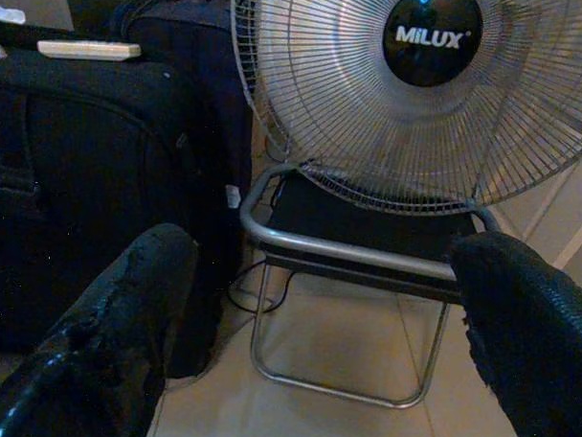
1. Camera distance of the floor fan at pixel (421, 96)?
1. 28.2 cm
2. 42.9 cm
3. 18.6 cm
2.
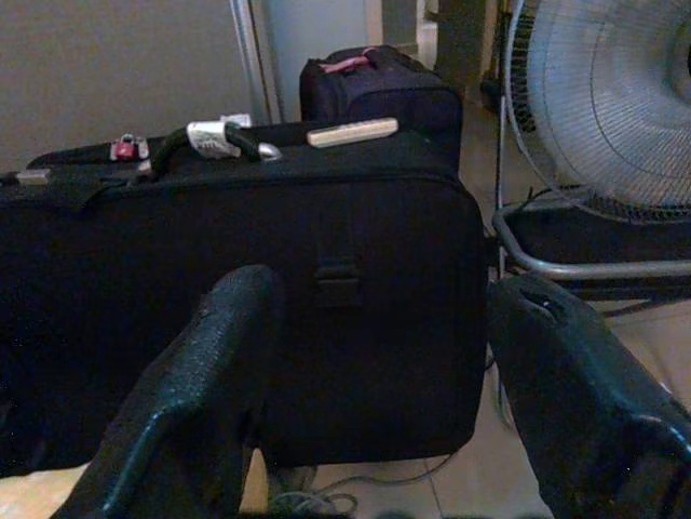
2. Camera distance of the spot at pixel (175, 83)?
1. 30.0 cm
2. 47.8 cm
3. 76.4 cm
3.
